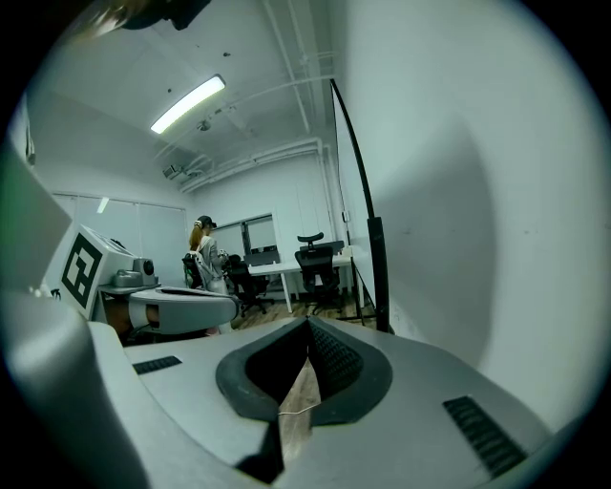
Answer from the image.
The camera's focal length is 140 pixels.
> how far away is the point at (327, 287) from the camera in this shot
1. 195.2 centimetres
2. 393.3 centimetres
1.
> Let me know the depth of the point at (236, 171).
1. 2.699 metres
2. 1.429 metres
1.
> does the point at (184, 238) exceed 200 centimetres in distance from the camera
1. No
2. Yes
2.
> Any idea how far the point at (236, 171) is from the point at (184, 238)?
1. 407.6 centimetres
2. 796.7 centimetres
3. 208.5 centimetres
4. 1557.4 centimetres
3.
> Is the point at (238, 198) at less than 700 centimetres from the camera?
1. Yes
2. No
1.
